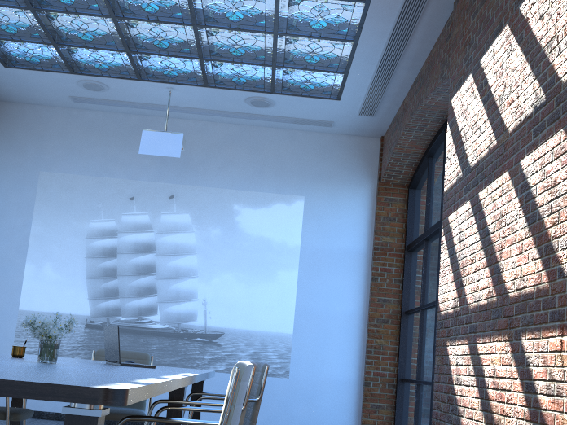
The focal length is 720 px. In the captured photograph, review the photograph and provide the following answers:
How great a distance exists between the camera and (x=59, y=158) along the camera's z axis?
9.48 metres

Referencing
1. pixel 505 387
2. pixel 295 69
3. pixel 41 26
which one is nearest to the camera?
pixel 505 387

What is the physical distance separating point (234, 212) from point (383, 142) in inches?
85.6

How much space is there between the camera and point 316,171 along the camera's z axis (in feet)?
31.4

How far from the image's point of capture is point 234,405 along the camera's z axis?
2.76 meters

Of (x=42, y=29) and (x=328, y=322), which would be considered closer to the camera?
(x=42, y=29)

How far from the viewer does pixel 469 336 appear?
4.61 meters

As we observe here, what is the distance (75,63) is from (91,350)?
3501mm

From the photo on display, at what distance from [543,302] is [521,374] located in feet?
1.42

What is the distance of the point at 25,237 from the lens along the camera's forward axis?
9254 millimetres

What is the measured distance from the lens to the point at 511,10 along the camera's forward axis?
4446 mm

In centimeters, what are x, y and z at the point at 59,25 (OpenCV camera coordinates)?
(-222, -184, 722)

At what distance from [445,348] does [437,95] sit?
106 inches

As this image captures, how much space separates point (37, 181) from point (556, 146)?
24.4 ft

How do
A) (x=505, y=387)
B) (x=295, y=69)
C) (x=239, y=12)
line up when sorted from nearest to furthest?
(x=505, y=387), (x=239, y=12), (x=295, y=69)

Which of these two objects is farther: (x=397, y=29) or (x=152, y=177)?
(x=152, y=177)

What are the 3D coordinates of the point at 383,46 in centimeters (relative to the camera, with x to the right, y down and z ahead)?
(96, -159, 697)

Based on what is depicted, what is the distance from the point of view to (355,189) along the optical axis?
9526 mm

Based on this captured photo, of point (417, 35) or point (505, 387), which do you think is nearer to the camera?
point (505, 387)

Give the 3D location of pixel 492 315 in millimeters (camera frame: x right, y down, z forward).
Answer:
(1223, 603, 4194)

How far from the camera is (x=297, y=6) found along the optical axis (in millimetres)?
6406

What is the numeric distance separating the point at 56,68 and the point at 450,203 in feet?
16.6

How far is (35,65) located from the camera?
8.31 metres
